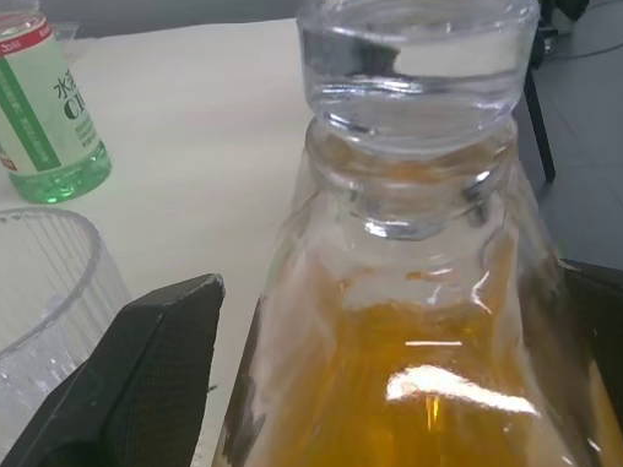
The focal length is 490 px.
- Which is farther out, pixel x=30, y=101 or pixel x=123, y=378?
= pixel x=30, y=101
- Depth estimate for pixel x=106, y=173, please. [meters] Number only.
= 0.341
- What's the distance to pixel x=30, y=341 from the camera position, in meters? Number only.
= 0.109
